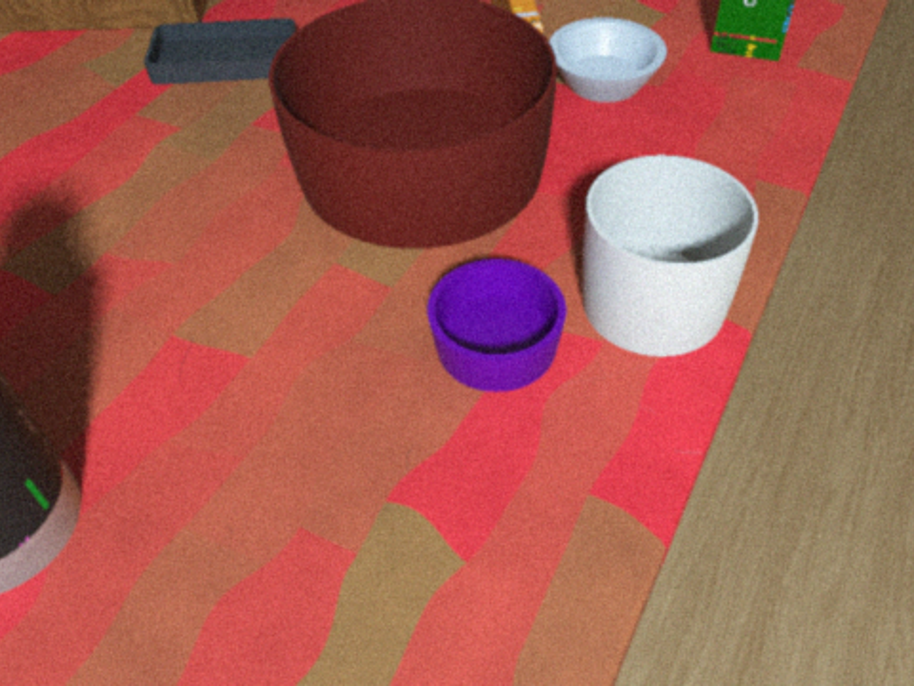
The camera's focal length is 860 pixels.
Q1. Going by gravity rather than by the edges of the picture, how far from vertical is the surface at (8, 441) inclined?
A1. 0°

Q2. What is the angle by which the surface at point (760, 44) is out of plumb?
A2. 0°

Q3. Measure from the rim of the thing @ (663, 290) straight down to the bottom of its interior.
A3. 43 mm

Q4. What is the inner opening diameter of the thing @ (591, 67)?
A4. 47 mm

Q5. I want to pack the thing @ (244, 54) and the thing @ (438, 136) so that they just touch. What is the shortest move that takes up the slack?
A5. 46 mm

